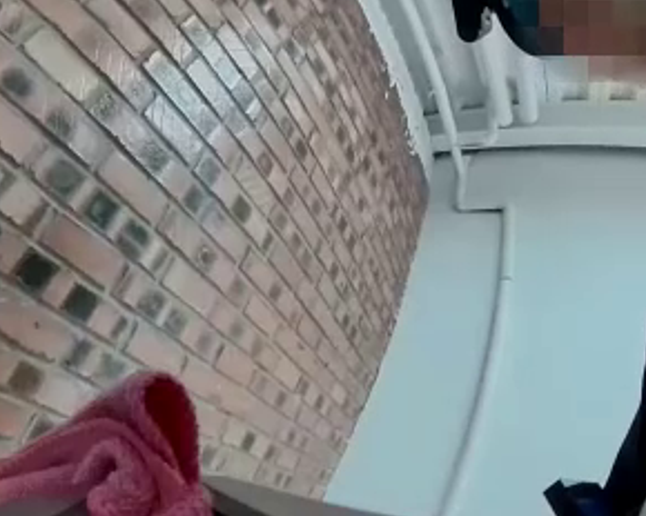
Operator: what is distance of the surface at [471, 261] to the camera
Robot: ~1406 millimeters.
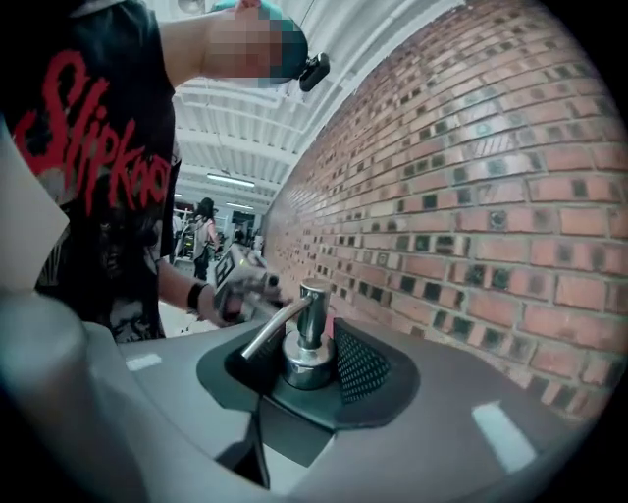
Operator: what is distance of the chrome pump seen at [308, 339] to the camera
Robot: ~92 millimeters.
